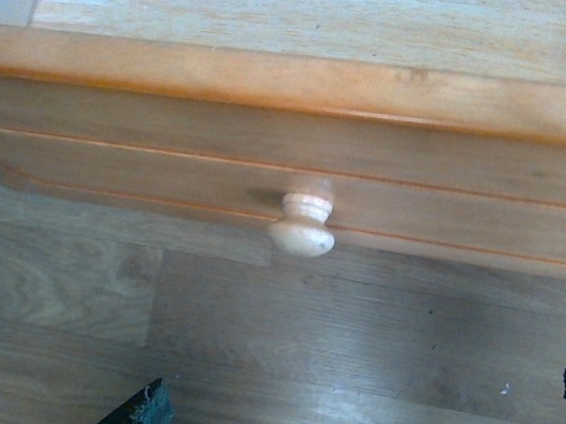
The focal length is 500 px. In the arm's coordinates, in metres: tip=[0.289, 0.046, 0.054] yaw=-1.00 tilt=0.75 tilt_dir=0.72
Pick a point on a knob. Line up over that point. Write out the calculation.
Knob: pixel (303, 221)
Going straight down, the gripper lands at: (384, 391)
Error right in the image: about -0.024 m
Error up in the image: about 0.059 m
Image right, in the arm's axes = (cos(yaw), sin(yaw)) = (cos(-1.00), sin(-1.00)) = (0.540, -0.841)
Image up, in the arm's axes = (-sin(yaw), cos(yaw)) = (0.841, 0.540)
Move = error right * image right + error up * image up = -0.024 * (0.540, -0.841) + 0.059 * (0.841, 0.540) = (0.037, 0.052) m
Target = tip + move = (0.289, 0.046) + (0.037, 0.052) = (0.326, 0.098) m
Length of the move = sqrt(0.037^2 + 0.052^2) = 0.064 m
Lined up already (within 0.02 m)? 0.064 >= 0.02, so no
